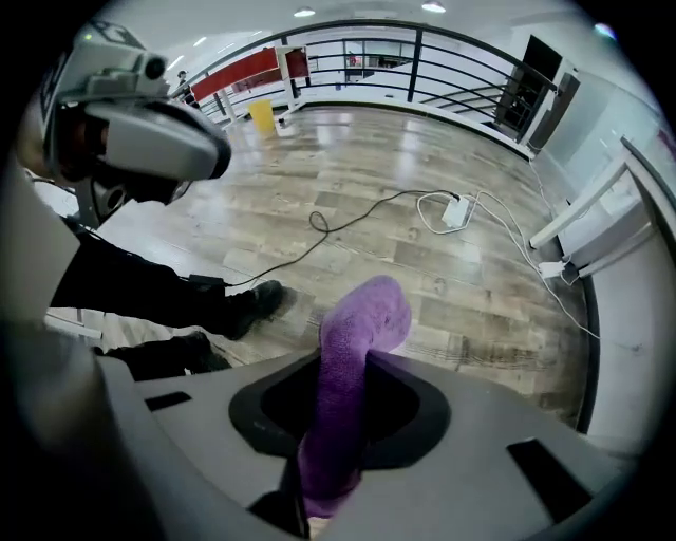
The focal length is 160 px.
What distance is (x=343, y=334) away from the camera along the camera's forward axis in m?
0.089

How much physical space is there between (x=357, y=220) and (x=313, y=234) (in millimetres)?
194

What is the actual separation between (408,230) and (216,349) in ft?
2.917

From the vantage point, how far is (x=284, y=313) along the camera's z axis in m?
0.522

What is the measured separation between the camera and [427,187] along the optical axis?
71.9cm

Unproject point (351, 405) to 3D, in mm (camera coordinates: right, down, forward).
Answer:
(5, 68, 67)

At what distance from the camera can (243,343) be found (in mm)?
486

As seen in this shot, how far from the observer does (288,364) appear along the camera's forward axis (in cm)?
8.0

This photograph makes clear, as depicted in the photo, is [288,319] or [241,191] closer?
[288,319]

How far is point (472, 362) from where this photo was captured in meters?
0.408

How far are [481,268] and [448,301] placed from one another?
232 millimetres

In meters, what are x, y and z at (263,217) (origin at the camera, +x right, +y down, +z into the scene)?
(-0.371, -0.264, 0.699)

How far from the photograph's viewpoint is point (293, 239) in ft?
2.087

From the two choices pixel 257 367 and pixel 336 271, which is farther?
pixel 336 271

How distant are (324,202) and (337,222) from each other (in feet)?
0.461

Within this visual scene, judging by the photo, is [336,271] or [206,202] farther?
[206,202]

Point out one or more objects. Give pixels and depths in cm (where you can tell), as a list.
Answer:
- railing [424,59]
- cloth [353,370]: 7.8 cm

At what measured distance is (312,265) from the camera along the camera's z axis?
58.4 centimetres
